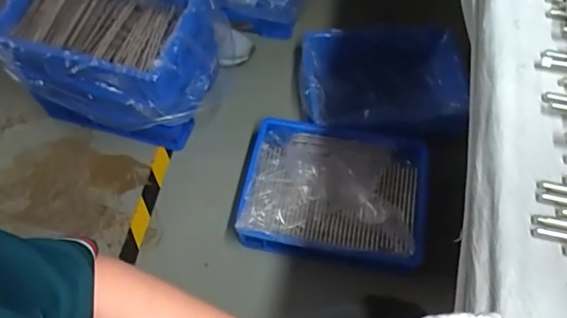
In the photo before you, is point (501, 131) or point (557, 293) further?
point (501, 131)

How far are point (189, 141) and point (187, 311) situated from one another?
2.841ft

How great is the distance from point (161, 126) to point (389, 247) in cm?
55.6

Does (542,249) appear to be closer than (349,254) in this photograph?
Yes

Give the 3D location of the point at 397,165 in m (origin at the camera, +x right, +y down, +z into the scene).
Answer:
(0.256, 0.015, 1.070)

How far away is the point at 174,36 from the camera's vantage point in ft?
3.130

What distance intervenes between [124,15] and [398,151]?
2.215 ft

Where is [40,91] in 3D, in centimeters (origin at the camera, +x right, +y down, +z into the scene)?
(-49.7, -13.8, 97.2)

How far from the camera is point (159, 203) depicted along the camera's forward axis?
1129 mm

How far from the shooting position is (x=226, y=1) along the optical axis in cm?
119.9

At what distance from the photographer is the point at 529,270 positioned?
0.344 metres

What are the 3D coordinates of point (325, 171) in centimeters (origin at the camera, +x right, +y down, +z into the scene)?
(9.2, 2.8, 105.2)

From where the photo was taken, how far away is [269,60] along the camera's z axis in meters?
1.301

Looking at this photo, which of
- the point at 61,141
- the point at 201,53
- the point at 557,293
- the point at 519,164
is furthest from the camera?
the point at 61,141

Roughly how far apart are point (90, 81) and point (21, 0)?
202mm

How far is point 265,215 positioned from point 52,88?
512mm

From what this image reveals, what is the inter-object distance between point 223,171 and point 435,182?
0.491m

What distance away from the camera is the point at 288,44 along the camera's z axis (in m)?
1.322

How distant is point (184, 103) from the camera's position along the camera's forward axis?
41.50 inches

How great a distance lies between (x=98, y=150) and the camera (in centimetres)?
121.6

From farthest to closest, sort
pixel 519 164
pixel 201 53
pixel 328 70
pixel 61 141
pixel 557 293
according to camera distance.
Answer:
pixel 328 70 > pixel 61 141 > pixel 201 53 > pixel 519 164 > pixel 557 293

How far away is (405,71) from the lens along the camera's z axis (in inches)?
50.77

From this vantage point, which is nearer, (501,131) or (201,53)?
(501,131)
